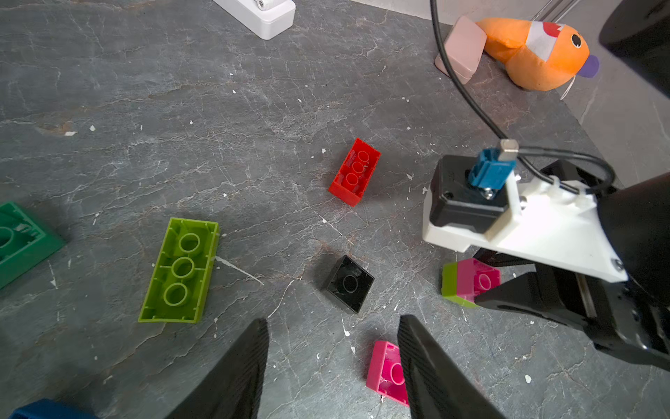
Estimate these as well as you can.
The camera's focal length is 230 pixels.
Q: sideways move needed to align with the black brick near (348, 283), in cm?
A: 1.2 cm right.
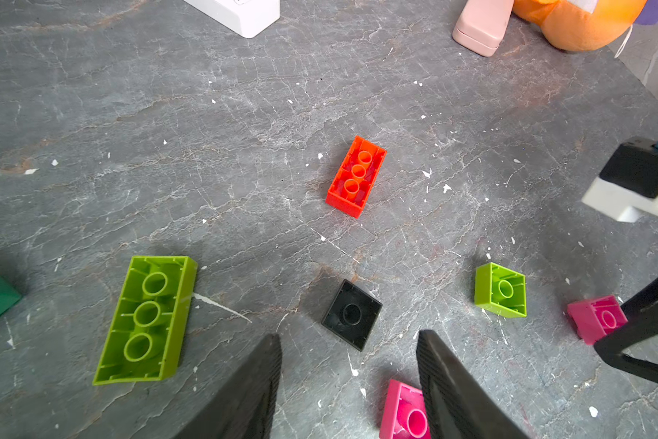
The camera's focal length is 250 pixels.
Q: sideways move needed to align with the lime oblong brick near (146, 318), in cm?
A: 12.4 cm left.
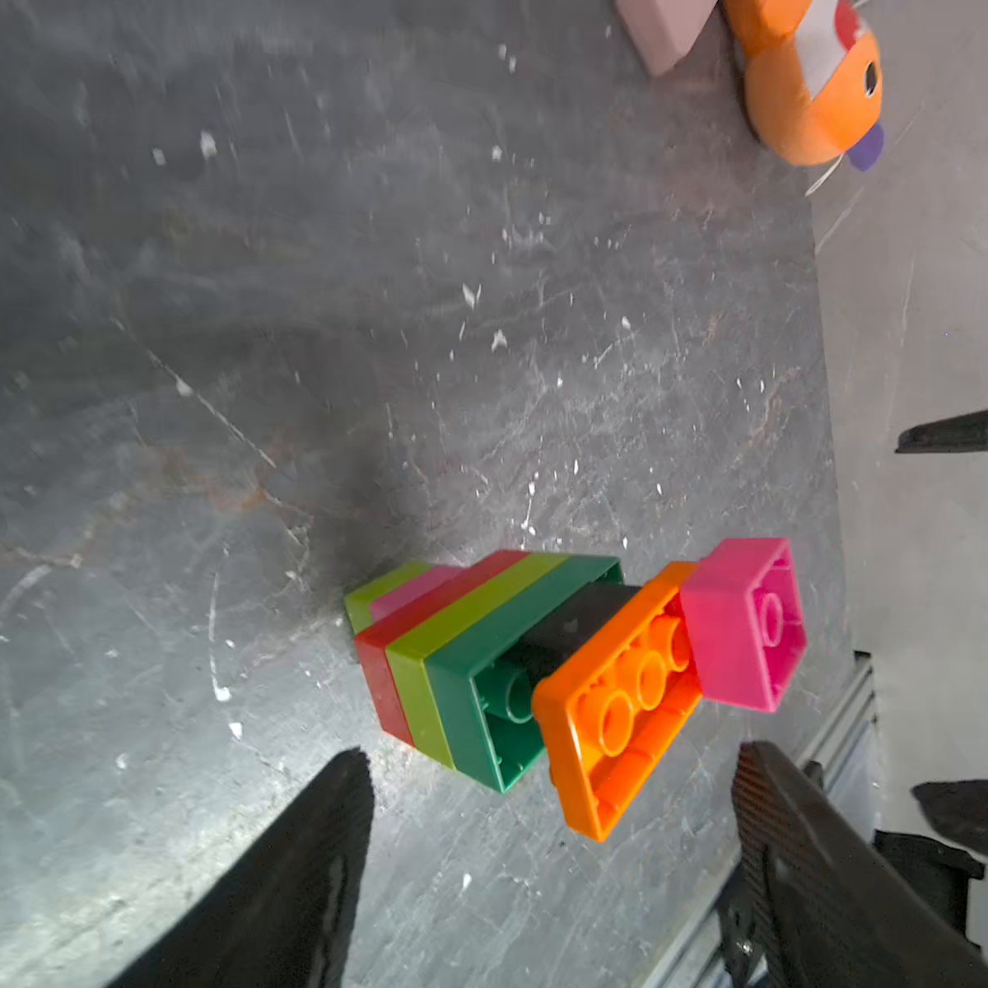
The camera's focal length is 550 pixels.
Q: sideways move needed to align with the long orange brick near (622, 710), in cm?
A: 1.5 cm right.
